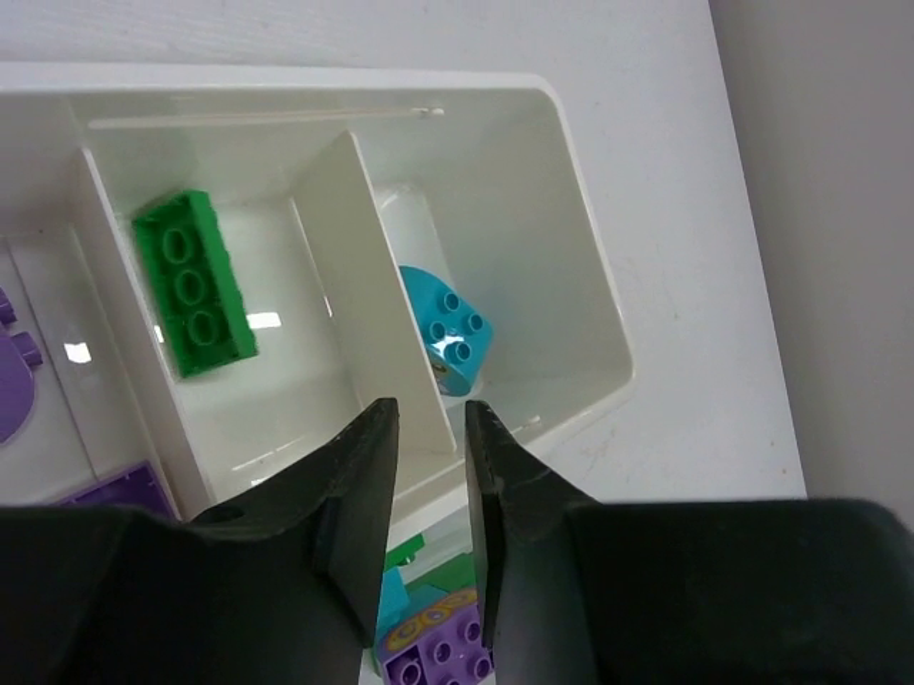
> Would the claim 'the purple lego at (x=436, y=648) sits to the left of the green brick at (x=179, y=239) from the camera's view' be accurate?
No
> In pixel coordinates where y counts downward from the top row, which of the purple lego at (x=436, y=648) or the green brick at (x=179, y=239) has the smaller y value?
The green brick
> With pixel columns counted from the left edge, is the green brick at (x=179, y=239)'s column minus the centre column positive or negative?
Negative
> If this photo were turned upside down, which would then appear higher in it: the green brick at (x=179, y=239) or the purple lego at (x=436, y=648)?
The purple lego
